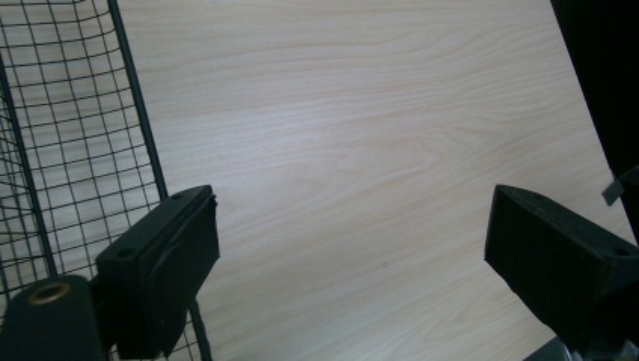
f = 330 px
**Question:** Need depth of the point at (265, 66) from the camera.
**Answer:** 292 millimeters

**Question:** Tell me if the point at (493, 91) is nearer to the camera than 820 millimeters.
**Answer:** Yes

**Question:** camera to the point at (265, 218) distance pls
**Answer:** 272 millimeters

**Question:** In this picture, how far from the camera is the point at (107, 233)?
**Answer:** 230 millimeters

**Question:** Give me the depth of the point at (478, 118).
**Answer:** 379 millimeters

**Question:** Range to the point at (142, 118)?
**Answer:** 141 millimeters

